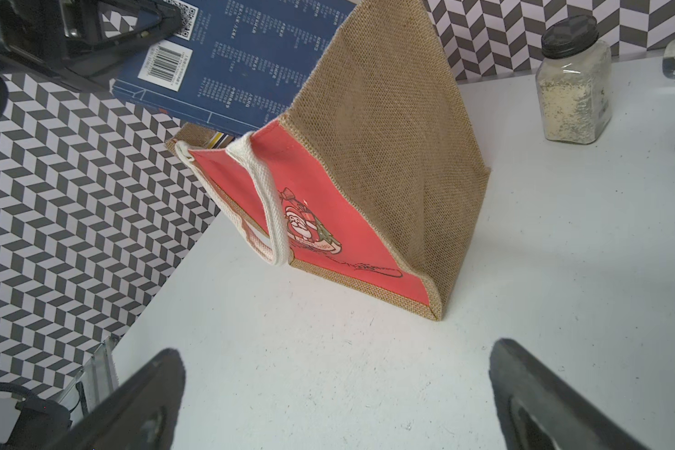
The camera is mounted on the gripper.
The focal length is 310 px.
Operator: Robot hand: nearer to the navy book or to the canvas bag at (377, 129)?
Robot: The canvas bag
